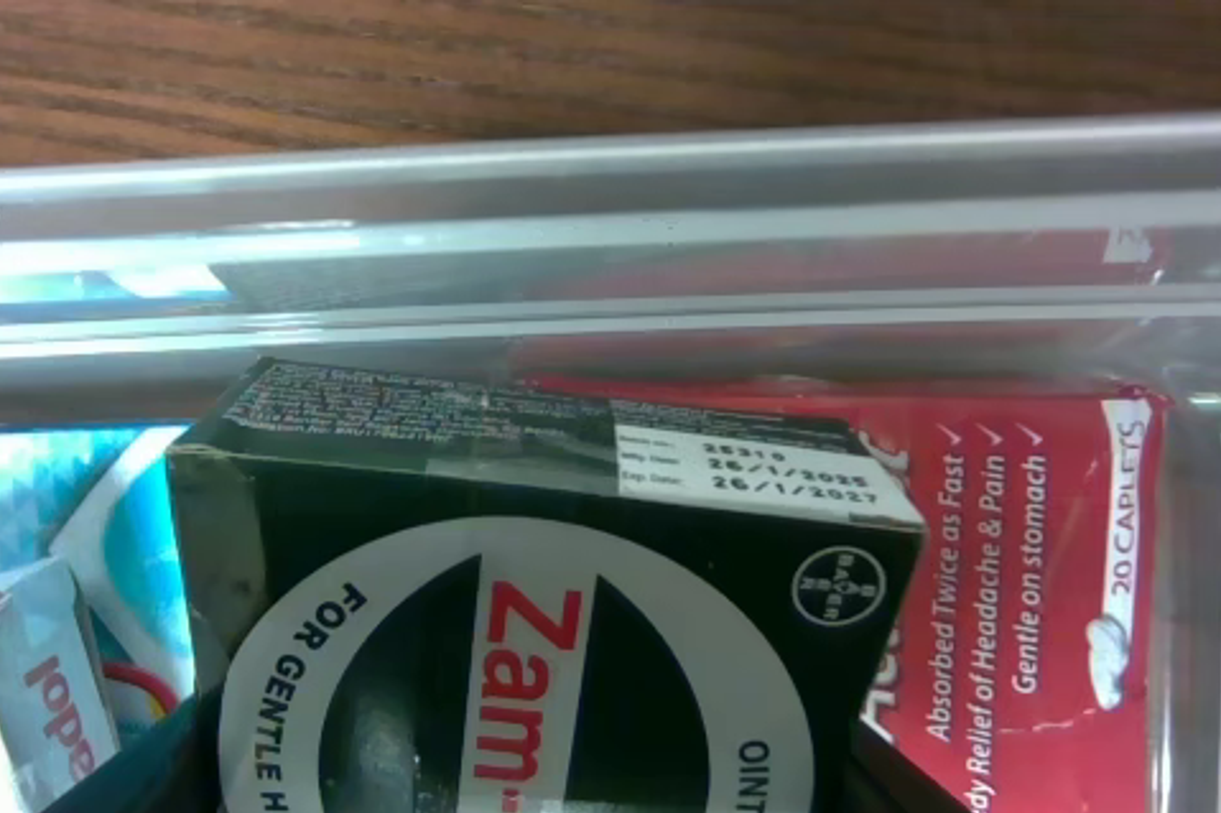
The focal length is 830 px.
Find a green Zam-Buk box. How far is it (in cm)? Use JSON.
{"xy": [549, 595], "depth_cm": 7.2}
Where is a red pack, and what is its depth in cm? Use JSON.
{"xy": [1008, 702], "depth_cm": 10.9}
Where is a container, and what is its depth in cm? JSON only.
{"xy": [972, 266], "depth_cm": 13.7}
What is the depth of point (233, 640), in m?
0.07
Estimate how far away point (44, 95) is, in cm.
14.3
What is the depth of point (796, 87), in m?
0.14
